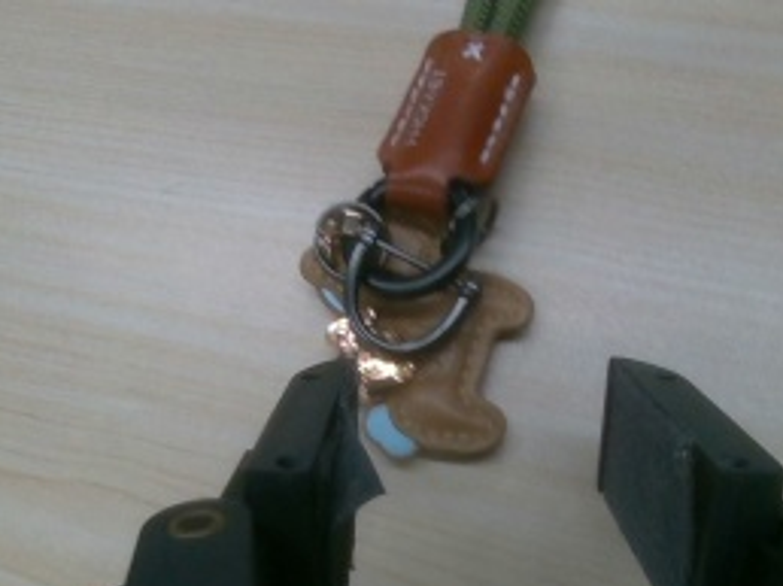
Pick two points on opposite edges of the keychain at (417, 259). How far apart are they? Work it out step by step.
True span ≈ 7.9 cm
Edge pixels: (417, 71), (417, 453)
Span in the image = 453 − 71 = 382 px
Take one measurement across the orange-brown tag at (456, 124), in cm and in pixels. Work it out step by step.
True span ≈ 2.4 cm
Edge pixels: (403, 98), (506, 150)
Span in the image = √((506 − 403)² + (150 − 98)²) = 115 px
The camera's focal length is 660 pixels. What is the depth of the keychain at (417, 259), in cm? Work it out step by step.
Distance = focal length × true span / span in the image = 660 × 7.9 / 382 = 13.6 cm
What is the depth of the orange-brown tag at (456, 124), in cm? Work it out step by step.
Distance = focal length × true span / span in the image = 660 × 2.4 / 115 = 13.8 cm
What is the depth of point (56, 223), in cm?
15.7
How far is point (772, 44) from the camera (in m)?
0.144
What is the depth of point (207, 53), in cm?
16.2
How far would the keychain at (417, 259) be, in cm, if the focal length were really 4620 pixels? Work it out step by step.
Distance = focal length × true span / span in the image = 4620 × 7.9 / 382 = 95.5 cm
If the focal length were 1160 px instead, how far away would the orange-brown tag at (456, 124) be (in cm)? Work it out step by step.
Distance = focal length × true span / span in the image = 1160 × 2.4 / 115 = 24.2 cm
